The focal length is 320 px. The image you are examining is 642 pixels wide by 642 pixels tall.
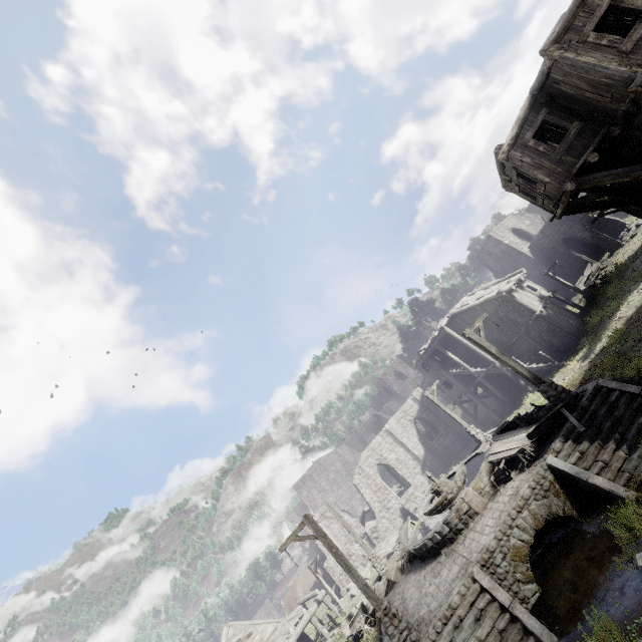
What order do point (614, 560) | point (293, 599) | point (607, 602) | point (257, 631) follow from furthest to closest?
point (293, 599) → point (257, 631) → point (614, 560) → point (607, 602)

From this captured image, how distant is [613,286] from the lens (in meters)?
24.2

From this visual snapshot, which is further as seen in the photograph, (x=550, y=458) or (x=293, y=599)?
(x=293, y=599)

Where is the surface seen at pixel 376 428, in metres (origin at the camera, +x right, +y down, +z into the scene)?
(11.24, 21.77, 64.81)

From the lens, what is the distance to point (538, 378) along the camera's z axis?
42.6 ft

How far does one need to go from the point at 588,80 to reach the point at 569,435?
1147 centimetres

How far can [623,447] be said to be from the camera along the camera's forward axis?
9.91 meters

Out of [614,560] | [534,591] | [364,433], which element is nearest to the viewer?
[614,560]

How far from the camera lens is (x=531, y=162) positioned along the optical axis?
12195mm

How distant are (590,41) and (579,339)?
2222 cm

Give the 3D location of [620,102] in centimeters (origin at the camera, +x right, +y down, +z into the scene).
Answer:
(930, -678, 997)

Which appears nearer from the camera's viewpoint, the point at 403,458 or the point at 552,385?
the point at 552,385

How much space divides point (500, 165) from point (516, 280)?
18335 mm

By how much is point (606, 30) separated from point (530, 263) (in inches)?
1211

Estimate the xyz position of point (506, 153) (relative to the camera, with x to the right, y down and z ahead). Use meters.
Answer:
(7.27, -6.56, 12.62)

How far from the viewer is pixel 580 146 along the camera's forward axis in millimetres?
11414

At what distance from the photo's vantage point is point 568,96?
1123 cm

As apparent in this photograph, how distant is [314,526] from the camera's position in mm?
11406

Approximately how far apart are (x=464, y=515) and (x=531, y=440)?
398 cm

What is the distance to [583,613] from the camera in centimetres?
759

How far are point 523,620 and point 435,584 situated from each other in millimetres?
3867

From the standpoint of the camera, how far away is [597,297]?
27312 millimetres

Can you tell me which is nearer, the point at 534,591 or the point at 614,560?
the point at 614,560
